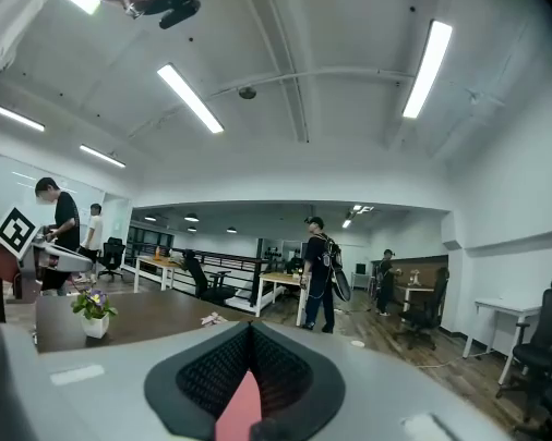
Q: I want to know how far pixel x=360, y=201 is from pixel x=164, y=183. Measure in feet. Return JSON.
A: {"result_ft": 15.1}
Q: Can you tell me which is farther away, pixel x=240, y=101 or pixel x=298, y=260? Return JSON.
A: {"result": "pixel x=298, y=260"}
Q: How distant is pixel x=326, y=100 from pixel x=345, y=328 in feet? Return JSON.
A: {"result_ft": 11.7}
